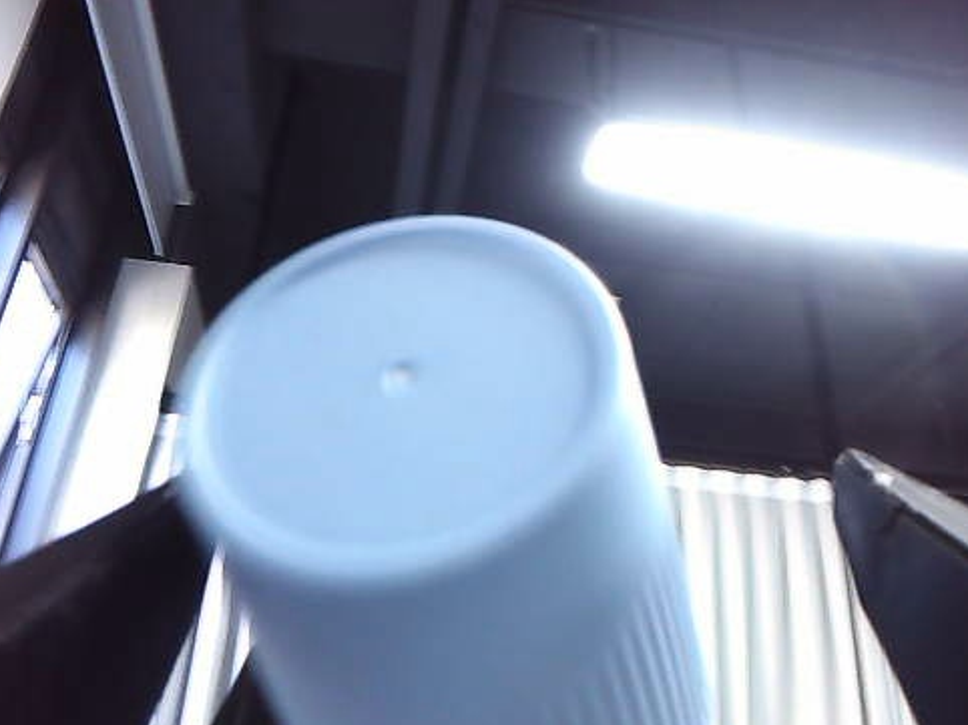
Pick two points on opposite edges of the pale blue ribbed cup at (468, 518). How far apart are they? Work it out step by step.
True size ≈ 4.7 cm
Edges: (232, 573), (659, 475)
Apparent size = √((659 - 232)² + (573 - 475)²) = 438 px
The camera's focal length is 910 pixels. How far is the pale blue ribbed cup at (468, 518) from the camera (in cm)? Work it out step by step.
Distance = focal length × true size / apparent size = 910 × 4.7 / 438 = 9.8 cm
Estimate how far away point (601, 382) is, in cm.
9.9
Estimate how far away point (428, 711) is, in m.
0.096
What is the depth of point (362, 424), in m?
0.098
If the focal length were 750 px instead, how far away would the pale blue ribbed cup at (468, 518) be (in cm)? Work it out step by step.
Distance = focal length × true size / apparent size = 750 × 4.7 / 438 = 8.0 cm
